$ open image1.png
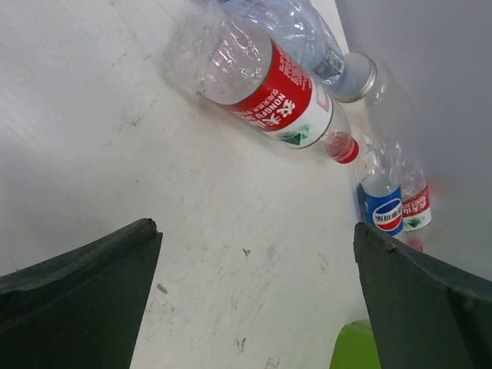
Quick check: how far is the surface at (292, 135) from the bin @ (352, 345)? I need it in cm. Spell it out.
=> Thirty-six centimetres
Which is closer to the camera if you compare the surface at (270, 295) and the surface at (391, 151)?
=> The surface at (270, 295)
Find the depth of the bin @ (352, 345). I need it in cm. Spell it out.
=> Forty-seven centimetres
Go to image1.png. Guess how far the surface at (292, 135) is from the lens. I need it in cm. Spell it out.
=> Twenty-seven centimetres
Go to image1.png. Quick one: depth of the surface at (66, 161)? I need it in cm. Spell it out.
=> Twenty centimetres
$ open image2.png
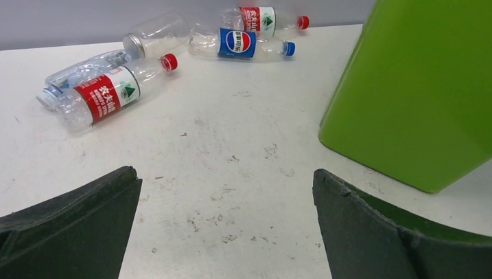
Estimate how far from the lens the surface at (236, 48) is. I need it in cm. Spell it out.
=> Sixty-three centimetres
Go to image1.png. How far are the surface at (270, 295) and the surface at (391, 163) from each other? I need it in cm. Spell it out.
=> Twenty-six centimetres
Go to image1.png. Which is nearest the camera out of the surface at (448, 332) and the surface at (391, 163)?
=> The surface at (448, 332)
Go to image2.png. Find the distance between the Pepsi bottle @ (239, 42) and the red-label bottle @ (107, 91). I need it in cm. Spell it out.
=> Twenty-nine centimetres
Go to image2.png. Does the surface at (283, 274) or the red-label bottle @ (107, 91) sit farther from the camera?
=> The red-label bottle @ (107, 91)
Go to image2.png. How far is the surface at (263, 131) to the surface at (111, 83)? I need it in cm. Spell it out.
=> Twenty-seven centimetres
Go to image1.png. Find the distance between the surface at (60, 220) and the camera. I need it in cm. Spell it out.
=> Twenty centimetres
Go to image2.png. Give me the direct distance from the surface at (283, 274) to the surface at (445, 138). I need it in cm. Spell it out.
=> Twenty-nine centimetres
